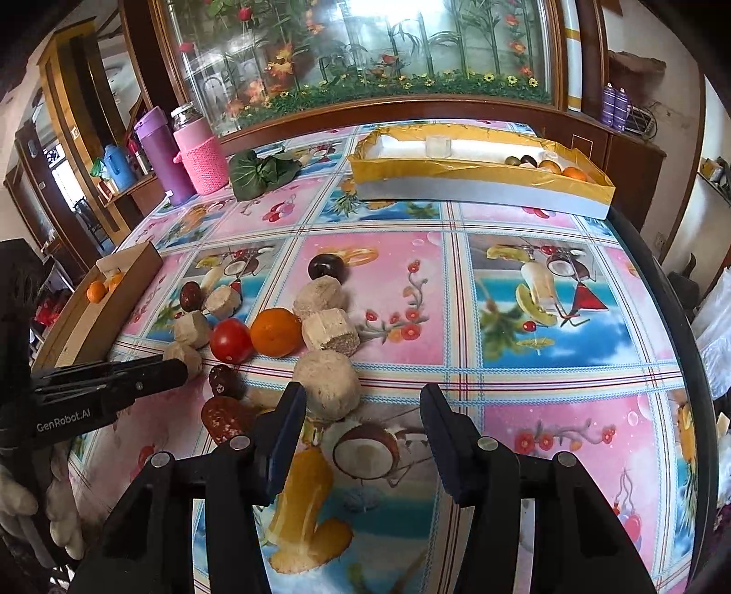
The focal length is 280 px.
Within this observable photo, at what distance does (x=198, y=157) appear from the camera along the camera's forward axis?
37.4 cm

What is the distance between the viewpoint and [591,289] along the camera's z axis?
0.534 feet

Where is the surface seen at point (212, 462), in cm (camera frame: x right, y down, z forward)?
(-4.1, 4.0, 6.2)

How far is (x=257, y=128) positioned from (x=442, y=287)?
1350 mm

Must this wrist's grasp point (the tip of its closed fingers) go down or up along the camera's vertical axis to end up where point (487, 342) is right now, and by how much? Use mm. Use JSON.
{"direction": "up", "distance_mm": 20}

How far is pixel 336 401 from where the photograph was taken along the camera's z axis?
0.124 meters

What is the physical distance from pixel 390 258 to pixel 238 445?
179 mm

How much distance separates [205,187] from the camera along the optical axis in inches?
16.62

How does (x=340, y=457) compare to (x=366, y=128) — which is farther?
(x=366, y=128)

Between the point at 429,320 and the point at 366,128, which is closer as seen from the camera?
the point at 429,320

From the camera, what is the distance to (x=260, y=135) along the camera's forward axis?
42.66 inches

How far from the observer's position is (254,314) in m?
0.207

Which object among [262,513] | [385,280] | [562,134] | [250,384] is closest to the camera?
[262,513]

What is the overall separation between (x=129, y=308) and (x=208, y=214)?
0.639 feet

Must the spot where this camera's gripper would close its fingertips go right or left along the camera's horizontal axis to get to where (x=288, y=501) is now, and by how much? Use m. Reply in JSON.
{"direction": "left", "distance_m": 0.038}

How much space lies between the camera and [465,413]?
0.434 ft

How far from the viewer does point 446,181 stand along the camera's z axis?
0.783ft

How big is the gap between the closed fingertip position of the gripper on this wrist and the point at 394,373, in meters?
0.032

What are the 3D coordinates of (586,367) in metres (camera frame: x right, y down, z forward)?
(0.138, 0.032, 0.129)

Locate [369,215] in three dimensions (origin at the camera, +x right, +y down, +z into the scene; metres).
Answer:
(0.008, -0.097, 0.263)

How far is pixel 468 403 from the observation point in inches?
5.34

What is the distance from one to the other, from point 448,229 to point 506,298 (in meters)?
0.088

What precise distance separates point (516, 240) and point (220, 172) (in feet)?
1.596

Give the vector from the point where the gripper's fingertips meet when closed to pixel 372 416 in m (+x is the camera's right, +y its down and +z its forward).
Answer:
(0.005, 0.017, 0.013)

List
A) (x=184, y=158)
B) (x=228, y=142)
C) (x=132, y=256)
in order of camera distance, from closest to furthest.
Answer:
(x=132, y=256) < (x=184, y=158) < (x=228, y=142)

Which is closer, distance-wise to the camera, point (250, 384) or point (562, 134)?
point (250, 384)

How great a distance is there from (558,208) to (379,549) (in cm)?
32.2
